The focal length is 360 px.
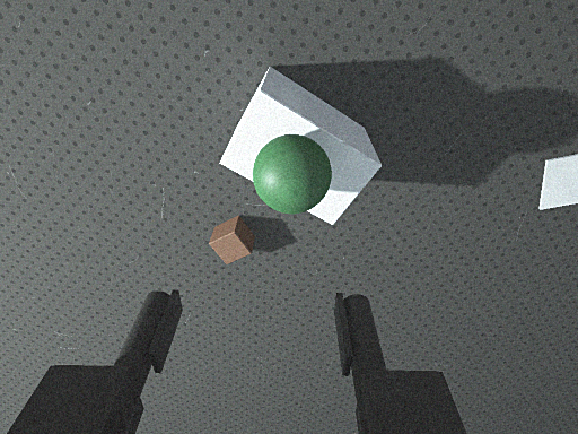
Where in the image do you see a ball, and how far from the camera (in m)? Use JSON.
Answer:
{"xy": [291, 173], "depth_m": 0.172}

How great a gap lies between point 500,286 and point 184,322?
1.096ft

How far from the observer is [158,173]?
30.0 centimetres

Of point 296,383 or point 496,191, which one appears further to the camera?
point 296,383

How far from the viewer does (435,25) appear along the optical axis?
0.773ft

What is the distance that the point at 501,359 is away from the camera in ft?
1.36

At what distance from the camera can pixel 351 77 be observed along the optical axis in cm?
25.5

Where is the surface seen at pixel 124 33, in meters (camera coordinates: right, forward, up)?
(-0.112, 0.244, 0.126)

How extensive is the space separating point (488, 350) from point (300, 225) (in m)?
0.28

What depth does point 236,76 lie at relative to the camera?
25.6 cm

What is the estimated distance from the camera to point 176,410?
1.618ft

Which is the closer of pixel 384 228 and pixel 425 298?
pixel 384 228

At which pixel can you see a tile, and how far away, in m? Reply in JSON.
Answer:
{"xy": [560, 182], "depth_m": 0.291}

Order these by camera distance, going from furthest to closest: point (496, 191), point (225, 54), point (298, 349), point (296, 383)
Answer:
1. point (296, 383)
2. point (298, 349)
3. point (496, 191)
4. point (225, 54)

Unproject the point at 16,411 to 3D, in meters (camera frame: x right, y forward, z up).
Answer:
(-0.388, 0.507, -0.277)

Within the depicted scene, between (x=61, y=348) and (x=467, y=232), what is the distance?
47.1 cm

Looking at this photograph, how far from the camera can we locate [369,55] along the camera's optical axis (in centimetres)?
24.7

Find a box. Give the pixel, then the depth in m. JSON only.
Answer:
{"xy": [313, 121], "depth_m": 0.202}

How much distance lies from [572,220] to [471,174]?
4.29 inches

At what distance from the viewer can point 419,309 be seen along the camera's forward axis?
375mm

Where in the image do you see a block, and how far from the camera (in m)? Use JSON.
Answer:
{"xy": [233, 240], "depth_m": 0.301}
